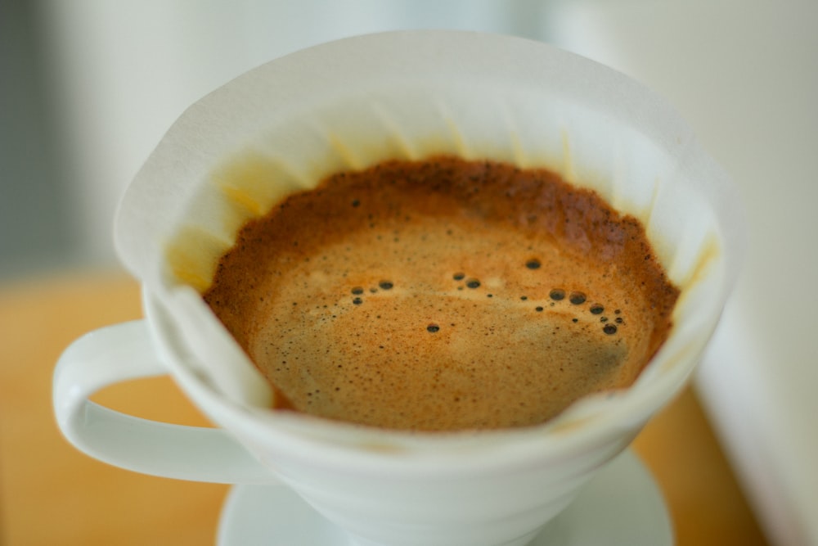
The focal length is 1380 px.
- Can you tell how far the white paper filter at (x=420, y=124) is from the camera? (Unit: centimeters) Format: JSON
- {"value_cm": 29.4}
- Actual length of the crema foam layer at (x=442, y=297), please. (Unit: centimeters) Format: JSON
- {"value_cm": 9.4}
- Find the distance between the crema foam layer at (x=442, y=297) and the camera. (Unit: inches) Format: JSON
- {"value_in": 11.1}
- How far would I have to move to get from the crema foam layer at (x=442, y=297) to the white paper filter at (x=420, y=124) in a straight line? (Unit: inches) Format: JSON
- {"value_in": 1.5}
